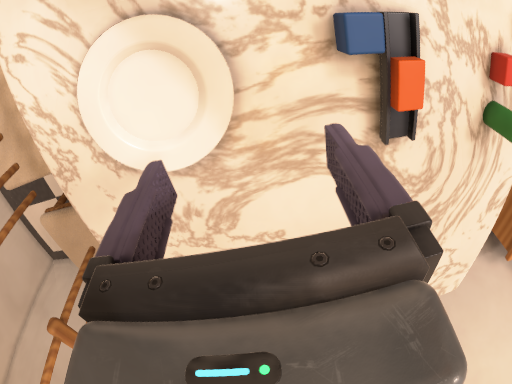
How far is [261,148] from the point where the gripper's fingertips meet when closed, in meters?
0.295

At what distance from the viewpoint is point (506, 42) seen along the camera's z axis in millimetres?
300

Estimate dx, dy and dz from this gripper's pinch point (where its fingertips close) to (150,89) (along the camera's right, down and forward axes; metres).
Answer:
(-0.155, -0.139, 0.209)

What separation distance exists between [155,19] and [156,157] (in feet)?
0.733

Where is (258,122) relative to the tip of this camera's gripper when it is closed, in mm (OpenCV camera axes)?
(10, -94, 260)

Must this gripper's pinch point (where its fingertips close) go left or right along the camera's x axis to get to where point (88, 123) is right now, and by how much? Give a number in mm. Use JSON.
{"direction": "left", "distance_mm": 274}

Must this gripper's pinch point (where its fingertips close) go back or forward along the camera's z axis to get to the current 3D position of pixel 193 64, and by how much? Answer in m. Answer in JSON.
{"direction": "forward", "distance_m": 0.185}

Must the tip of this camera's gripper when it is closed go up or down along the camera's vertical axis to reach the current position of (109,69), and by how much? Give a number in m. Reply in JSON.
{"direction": "up", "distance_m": 0.169}

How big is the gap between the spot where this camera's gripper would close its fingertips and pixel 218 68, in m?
0.249

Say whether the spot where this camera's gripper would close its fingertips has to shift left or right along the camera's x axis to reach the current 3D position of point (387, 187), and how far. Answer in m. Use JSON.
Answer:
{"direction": "right", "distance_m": 0.054}

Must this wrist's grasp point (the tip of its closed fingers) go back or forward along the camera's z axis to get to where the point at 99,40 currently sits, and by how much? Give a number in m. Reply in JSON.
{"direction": "forward", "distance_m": 0.140}

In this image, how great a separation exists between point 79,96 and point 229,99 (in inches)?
9.75

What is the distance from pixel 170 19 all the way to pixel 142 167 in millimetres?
249

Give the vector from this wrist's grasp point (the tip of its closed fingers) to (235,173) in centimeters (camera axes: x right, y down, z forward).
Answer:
(-3.0, -1.5, 31.6)

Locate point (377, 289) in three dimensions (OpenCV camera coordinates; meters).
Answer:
(0.028, 0.022, 0.053)

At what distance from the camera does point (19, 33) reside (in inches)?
10.35

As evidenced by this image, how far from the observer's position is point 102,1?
10.63 inches

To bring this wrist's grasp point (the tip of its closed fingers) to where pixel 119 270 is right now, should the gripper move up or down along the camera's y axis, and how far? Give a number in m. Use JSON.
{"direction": "down", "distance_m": 0.041}

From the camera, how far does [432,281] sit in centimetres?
79.2

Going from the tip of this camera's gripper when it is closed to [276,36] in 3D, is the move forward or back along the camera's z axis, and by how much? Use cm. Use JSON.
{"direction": "forward", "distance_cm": 17.9}
